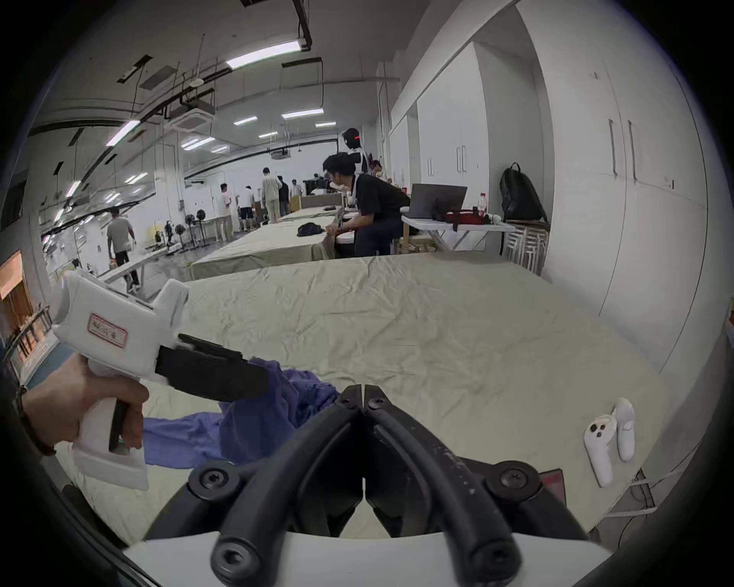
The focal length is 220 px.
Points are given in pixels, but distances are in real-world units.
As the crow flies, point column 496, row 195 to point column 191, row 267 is 2.558m.
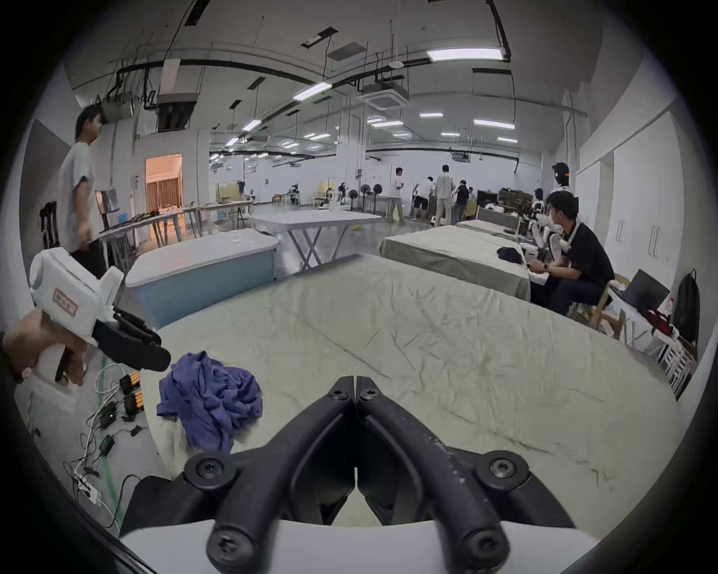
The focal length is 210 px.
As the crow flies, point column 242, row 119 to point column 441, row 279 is 8.581m.
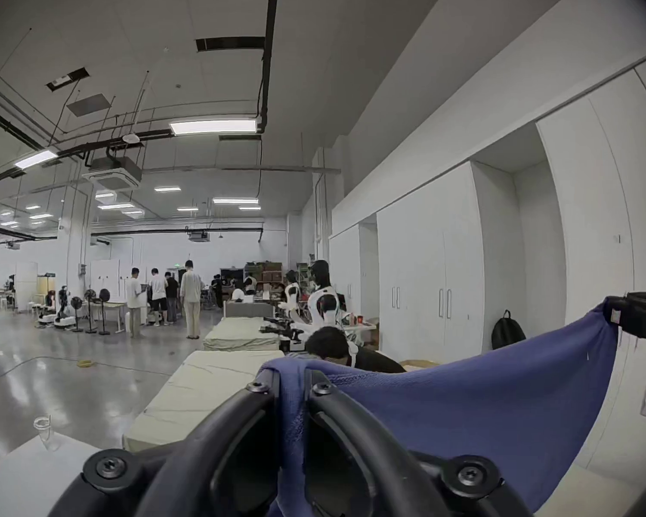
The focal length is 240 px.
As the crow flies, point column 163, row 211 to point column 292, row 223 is 4.340m.
